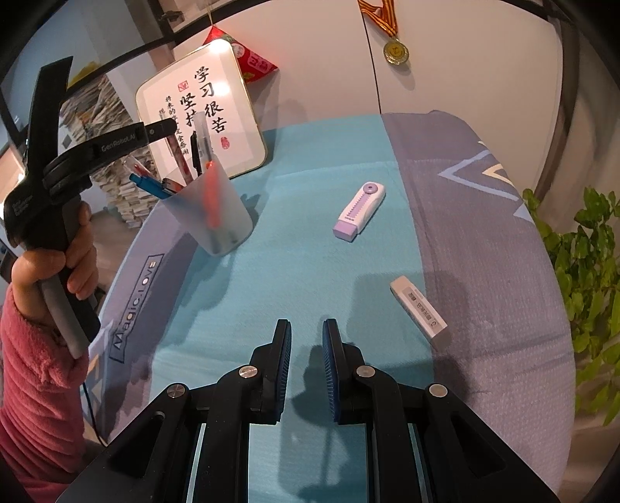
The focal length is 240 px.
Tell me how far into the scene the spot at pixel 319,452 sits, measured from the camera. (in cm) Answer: 12.5 cm
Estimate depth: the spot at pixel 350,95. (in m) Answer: 0.479 m
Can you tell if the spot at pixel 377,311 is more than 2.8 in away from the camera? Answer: Yes
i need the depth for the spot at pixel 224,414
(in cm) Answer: 5.6 cm
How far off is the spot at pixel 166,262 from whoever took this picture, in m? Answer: 0.280 m
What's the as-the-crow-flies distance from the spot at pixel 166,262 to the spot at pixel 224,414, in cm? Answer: 28.3 cm
